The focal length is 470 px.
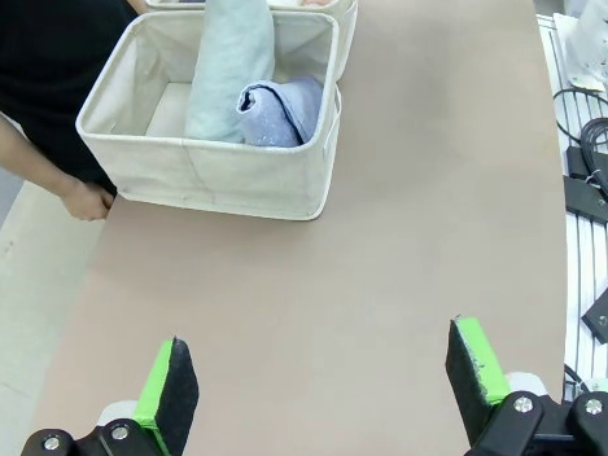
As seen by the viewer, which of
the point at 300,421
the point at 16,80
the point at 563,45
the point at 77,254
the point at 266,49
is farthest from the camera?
the point at 77,254

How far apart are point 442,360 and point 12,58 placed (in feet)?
2.29

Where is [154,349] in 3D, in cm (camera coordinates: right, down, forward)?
(-16.9, 14.1, 51.0)

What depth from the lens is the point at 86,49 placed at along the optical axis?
647mm

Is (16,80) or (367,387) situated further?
(16,80)

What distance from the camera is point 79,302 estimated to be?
538 millimetres

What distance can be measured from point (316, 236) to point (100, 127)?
29.8 centimetres

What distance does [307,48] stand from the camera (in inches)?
23.31

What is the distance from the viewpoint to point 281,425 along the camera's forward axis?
1.535 ft

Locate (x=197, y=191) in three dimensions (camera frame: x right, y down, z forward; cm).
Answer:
(-12.7, -4.4, 55.0)

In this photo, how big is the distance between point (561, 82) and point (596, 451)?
962 mm

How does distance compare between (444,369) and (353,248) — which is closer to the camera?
(444,369)

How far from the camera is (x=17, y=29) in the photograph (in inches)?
21.01

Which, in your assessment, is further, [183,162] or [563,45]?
[563,45]

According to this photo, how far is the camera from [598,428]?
0.259 ft

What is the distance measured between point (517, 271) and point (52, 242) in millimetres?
1574

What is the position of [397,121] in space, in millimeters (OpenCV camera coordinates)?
(131, -147, 633)

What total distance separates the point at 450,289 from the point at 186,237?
32.5cm

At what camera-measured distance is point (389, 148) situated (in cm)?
61.3

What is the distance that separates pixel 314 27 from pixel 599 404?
0.56 meters

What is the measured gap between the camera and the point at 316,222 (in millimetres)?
573

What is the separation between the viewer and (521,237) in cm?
54.6

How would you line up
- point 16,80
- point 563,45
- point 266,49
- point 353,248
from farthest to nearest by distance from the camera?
1. point 563,45
2. point 16,80
3. point 353,248
4. point 266,49
